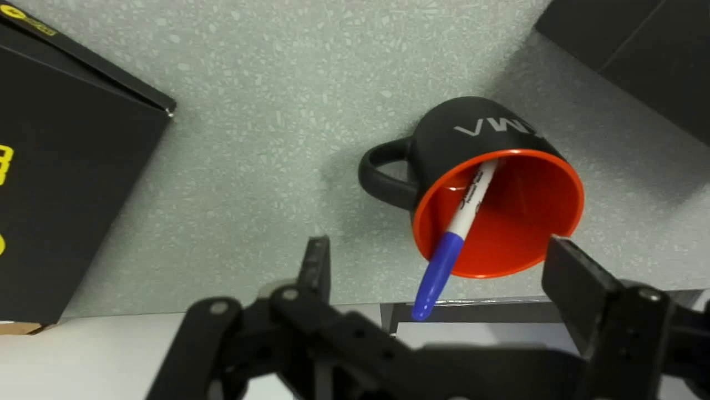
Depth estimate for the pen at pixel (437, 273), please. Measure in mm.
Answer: approx. 216mm
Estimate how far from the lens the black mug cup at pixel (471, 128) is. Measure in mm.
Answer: approx. 212mm
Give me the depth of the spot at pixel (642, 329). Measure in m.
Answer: approx. 0.093m
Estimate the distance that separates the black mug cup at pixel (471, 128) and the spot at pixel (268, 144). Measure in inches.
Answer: approx. 5.5in
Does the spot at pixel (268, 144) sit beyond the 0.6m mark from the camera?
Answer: no
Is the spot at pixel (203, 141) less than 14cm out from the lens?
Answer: no
